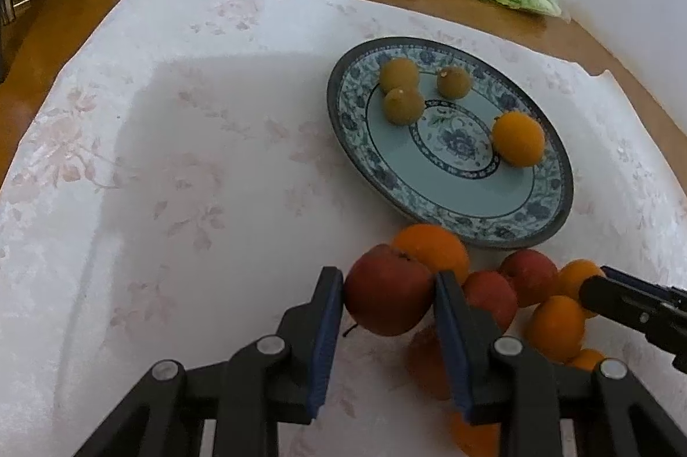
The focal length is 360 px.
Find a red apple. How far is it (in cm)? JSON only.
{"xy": [388, 289], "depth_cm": 10.7}
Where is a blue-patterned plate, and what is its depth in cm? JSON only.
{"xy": [439, 171], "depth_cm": 20.5}
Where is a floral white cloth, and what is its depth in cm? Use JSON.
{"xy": [182, 189], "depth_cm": 15.0}
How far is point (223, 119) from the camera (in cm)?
18.0
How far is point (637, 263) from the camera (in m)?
0.23
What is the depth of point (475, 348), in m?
0.08
